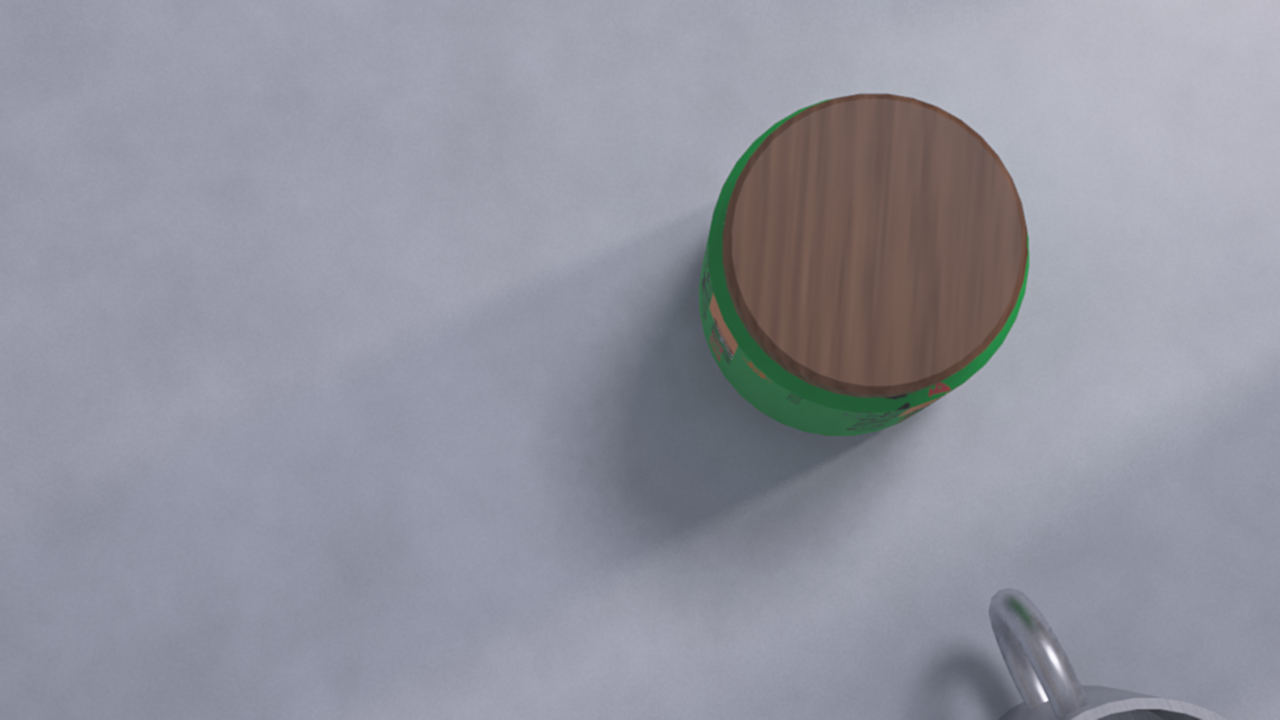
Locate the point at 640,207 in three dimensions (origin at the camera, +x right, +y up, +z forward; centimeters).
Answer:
(0.0, 4.8, 73.1)

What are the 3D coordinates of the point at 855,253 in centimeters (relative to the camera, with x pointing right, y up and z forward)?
(5.7, 2.8, 60.9)

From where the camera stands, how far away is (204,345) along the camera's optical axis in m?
0.726

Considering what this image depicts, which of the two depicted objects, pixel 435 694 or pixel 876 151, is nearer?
pixel 876 151

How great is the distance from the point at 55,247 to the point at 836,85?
0.251 m

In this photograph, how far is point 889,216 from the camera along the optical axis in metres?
0.610

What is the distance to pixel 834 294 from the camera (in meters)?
0.608

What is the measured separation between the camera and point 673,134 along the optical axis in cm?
73.3

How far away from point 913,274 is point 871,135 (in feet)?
0.126

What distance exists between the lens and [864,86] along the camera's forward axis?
28.94 inches

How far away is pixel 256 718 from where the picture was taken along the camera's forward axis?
28.14 inches

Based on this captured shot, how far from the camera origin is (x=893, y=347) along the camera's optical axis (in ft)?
1.991

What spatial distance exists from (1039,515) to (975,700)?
0.199 ft

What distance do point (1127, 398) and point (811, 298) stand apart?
161mm

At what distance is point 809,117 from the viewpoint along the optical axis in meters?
0.613

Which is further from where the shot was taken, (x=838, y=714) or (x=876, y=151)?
(x=838, y=714)
